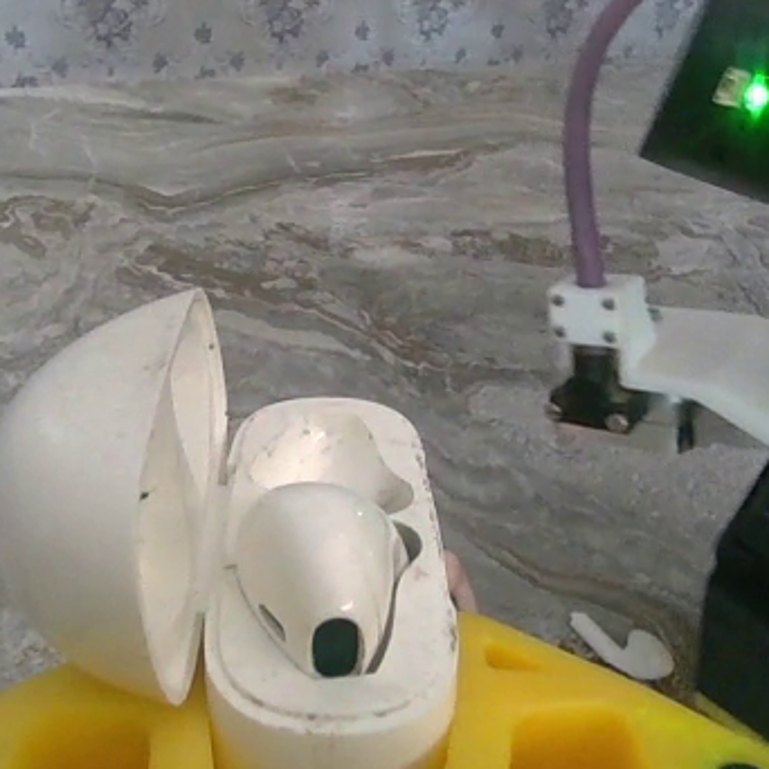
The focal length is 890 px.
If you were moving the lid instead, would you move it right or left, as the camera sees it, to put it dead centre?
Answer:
right
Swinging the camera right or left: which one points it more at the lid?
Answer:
left
